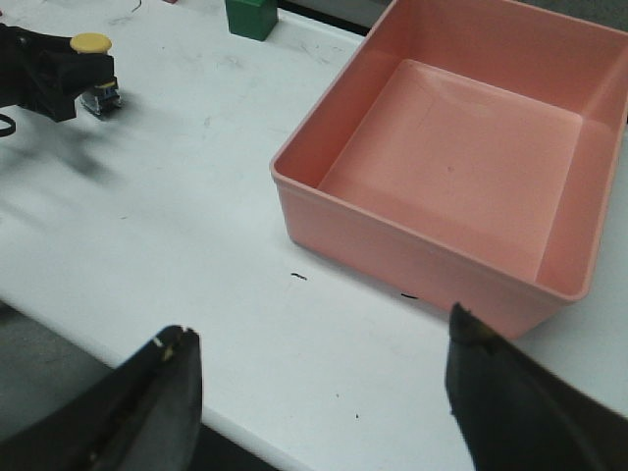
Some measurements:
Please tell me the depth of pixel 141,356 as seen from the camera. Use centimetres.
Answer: I'd say 9.5 cm.
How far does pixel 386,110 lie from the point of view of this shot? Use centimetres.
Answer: 54.4 cm, roughly.
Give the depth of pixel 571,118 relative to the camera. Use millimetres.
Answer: Somewhere near 541 mm.
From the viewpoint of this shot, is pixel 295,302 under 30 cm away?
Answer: no
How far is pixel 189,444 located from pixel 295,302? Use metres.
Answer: Just about 0.310 m.
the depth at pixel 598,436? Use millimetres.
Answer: That's 66 mm.
